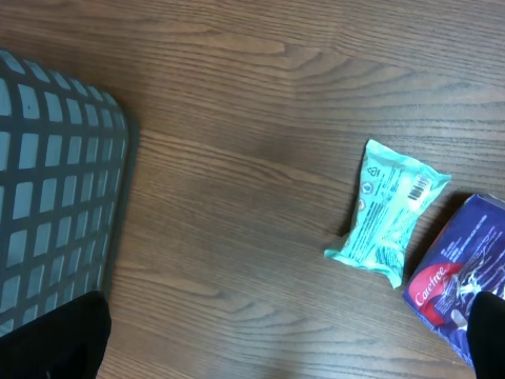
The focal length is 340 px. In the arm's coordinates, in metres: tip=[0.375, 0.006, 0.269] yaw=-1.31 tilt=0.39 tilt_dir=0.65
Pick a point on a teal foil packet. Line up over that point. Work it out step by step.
Teal foil packet: pixel (386, 215)
Going straight down, the gripper lands at: (320, 198)
Gap right in the image ≈ 0.064 m
Gap up in the image ≈ -0.011 m
Image right, in the arm's axes = (cos(yaw), sin(yaw)) = (cos(-1.31), sin(-1.31)) = (0.258, -0.966)
Image up, in the arm's axes = (-sin(yaw), cos(yaw)) = (0.966, 0.258)
Move = gap right × image right + gap up × image up = 0.064 × (0.258, -0.966) + (-0.011) × (0.966, 0.258) = (0.006, -0.065) m
New position = tip + move = (0.375, 0.006) + (0.006, -0.065) = (0.381, -0.059) m
Length of the move = √(0.006² + (-0.065)²) = 0.065 m
Lined up to begin with (within 0.02 m)? 0.065 ≥ 0.02, so no
